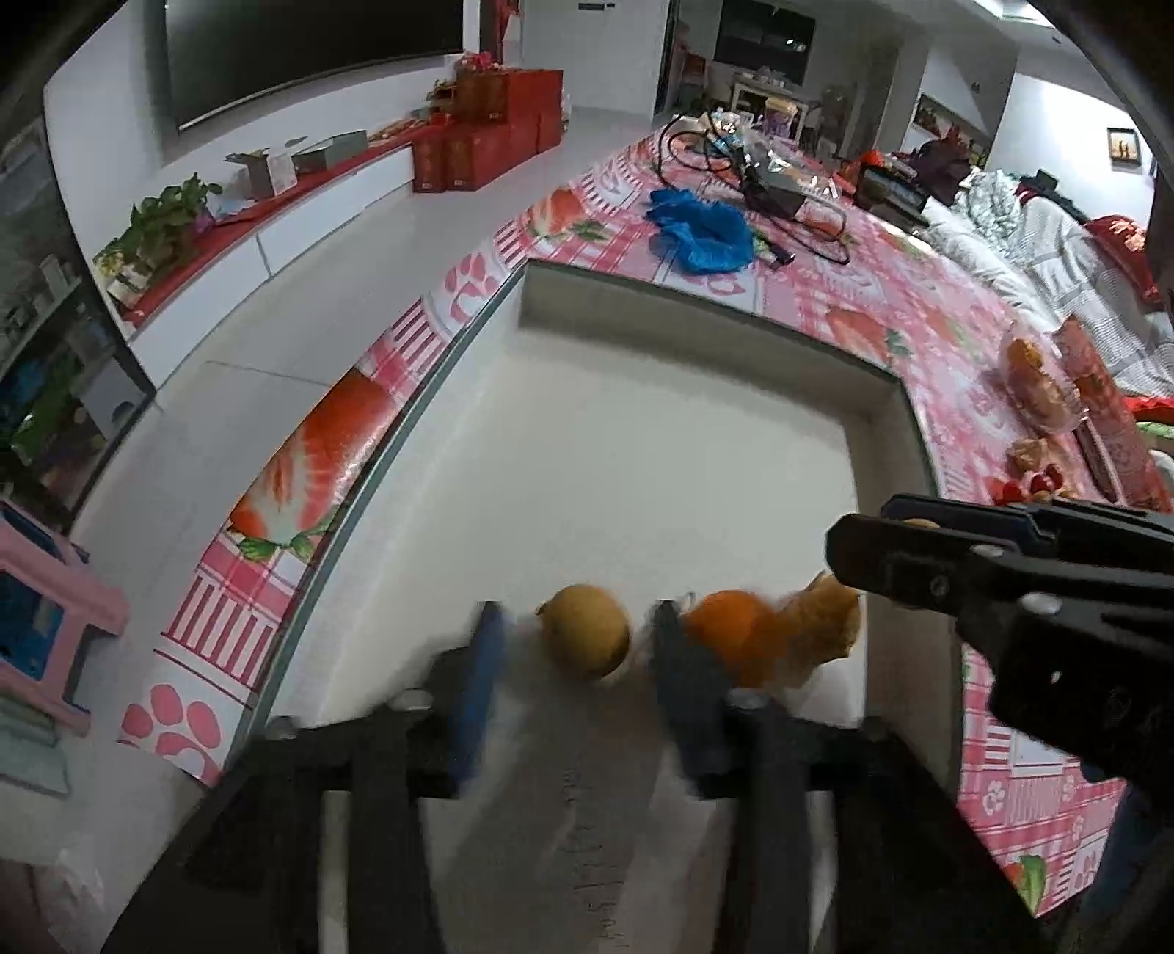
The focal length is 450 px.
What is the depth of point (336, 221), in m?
1.284
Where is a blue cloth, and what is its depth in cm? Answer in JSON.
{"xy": [711, 236], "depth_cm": 29.7}
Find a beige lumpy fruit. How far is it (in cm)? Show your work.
Position in the image: (585, 624)
Edges: (558, 593), (614, 668)
Size in pixels = √((614 - 558)² + (668 - 593)²) = 94 px
Real size ≈ 2.7 cm
Distance from the camera = focal length · real size / size in pixels = 450 · 2.7 / 94 = 12.9 cm
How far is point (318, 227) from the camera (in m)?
1.212
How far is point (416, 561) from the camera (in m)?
0.149
